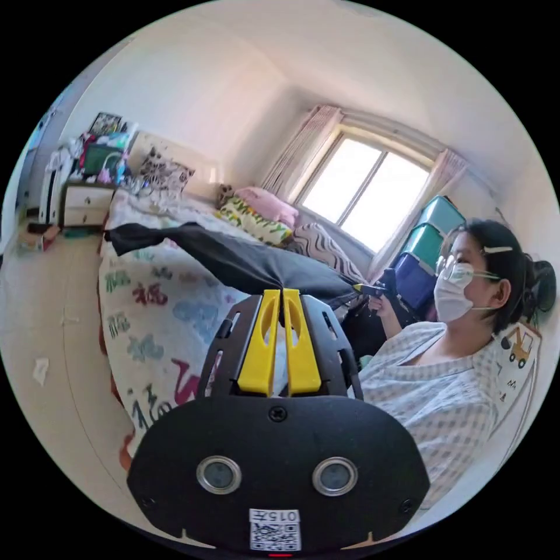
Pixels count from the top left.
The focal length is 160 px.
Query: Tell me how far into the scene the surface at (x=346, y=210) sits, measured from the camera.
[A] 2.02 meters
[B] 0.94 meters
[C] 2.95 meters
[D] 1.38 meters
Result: [A]
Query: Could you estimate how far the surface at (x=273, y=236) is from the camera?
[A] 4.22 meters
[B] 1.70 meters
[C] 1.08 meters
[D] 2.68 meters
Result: [B]
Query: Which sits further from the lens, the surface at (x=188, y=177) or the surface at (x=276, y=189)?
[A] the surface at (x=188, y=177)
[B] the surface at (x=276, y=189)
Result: [B]
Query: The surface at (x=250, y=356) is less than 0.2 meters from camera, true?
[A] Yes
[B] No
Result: [A]
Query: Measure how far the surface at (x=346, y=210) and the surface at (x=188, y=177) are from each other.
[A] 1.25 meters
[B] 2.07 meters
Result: [B]
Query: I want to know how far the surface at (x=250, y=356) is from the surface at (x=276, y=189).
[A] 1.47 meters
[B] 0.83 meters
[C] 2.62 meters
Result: [C]
